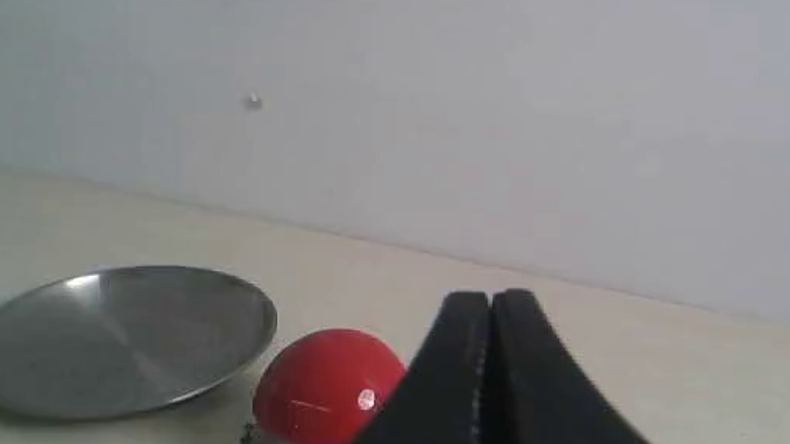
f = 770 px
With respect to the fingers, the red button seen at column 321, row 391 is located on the left.
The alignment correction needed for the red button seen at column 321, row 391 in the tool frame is 0.088 meters to the left and 0.209 meters down.
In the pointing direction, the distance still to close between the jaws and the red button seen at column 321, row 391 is 0.250 meters.
